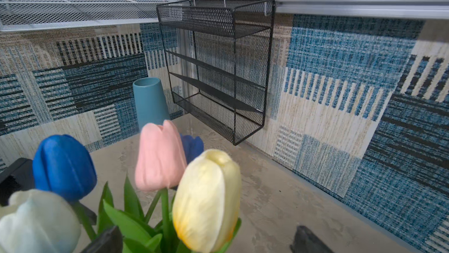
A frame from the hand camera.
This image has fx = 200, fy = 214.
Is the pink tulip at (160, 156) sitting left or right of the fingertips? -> My answer: left.
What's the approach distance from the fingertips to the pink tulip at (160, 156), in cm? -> Something like 4.1 cm.
